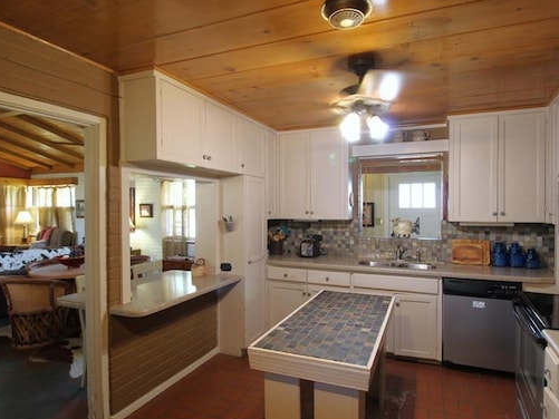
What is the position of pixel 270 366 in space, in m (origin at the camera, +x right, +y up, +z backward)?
(-0.04, -0.72, -1.54)

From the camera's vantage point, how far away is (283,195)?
152 inches

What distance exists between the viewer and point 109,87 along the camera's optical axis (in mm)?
2294

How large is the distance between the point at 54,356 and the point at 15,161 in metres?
6.07

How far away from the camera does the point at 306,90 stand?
260cm

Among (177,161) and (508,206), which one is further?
(508,206)

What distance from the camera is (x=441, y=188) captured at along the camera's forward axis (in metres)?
3.40

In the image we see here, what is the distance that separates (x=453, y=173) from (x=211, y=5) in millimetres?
2596

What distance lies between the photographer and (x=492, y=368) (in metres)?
2.77

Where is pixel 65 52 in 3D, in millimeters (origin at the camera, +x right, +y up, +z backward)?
(-1217, 891, -2005)

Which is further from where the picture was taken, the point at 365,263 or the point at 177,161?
the point at 365,263

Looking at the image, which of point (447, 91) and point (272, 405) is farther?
point (447, 91)

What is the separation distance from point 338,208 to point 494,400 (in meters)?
2.10

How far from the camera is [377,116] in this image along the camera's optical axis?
6.99 feet

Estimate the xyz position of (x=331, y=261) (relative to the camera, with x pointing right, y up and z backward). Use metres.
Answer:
(0.56, -0.55, -3.56)

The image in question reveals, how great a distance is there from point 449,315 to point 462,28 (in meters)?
2.27

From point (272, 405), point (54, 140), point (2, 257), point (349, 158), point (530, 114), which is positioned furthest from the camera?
point (54, 140)

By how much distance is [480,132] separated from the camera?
10.0 ft

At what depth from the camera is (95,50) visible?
2001mm

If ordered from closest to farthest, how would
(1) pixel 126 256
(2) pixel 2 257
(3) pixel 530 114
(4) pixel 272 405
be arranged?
(4) pixel 272 405, (1) pixel 126 256, (3) pixel 530 114, (2) pixel 2 257

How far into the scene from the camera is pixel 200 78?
2392 mm

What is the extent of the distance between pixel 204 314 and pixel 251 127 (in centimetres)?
187

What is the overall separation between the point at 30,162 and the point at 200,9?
26.2ft
